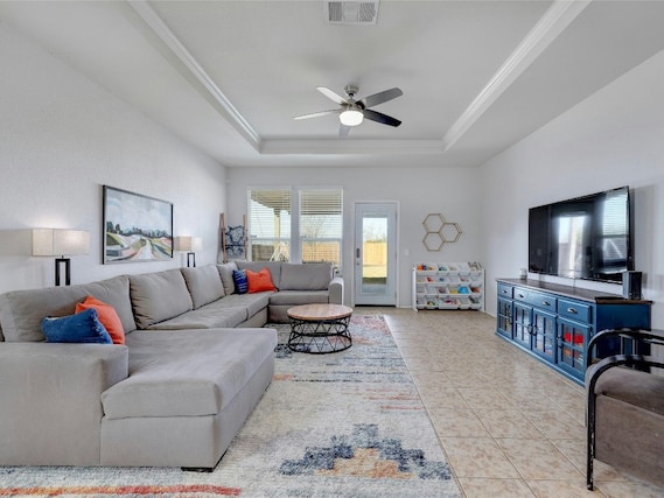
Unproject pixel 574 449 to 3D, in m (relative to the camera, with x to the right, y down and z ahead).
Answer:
(1.43, 1.18, 1.91)

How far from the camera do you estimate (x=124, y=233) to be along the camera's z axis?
142 inches

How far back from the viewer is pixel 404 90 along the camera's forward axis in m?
3.62

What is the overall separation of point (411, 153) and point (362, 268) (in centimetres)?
233

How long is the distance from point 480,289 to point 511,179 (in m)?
2.14

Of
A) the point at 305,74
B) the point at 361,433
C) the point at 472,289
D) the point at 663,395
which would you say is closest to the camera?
the point at 663,395

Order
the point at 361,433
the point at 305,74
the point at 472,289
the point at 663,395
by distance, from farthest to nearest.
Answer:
the point at 472,289 → the point at 305,74 → the point at 361,433 → the point at 663,395

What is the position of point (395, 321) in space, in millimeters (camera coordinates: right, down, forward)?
(1003, 1140, 5224)

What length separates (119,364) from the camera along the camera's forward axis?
6.04ft

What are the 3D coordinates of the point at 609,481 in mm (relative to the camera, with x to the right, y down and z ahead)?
(1434, 1197, 1662)

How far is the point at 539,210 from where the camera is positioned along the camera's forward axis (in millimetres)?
3874

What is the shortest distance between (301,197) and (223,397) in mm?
5043

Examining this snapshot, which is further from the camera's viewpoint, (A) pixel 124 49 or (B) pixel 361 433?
(A) pixel 124 49

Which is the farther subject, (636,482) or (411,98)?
(411,98)

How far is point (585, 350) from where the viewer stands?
2697 millimetres

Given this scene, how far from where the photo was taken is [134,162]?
377 cm

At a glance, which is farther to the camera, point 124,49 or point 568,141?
point 568,141

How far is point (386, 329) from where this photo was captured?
4.69m

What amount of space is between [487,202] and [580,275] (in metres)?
2.92

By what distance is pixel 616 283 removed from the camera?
2.75 metres

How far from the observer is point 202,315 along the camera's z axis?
11.5ft

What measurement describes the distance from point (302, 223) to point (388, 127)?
2.56m

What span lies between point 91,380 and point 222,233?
4.78m
